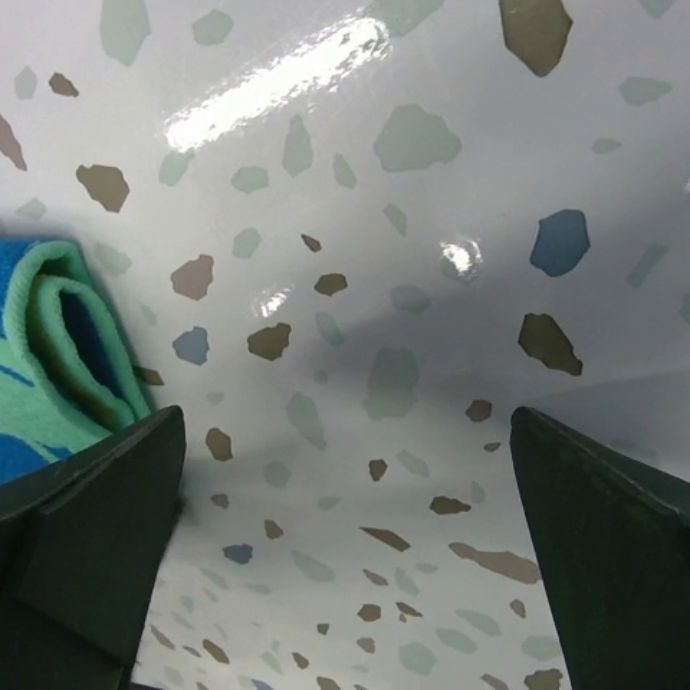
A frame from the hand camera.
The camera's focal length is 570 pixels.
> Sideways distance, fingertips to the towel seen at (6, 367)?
132 millimeters to the left
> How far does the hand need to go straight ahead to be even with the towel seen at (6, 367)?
52 millimeters
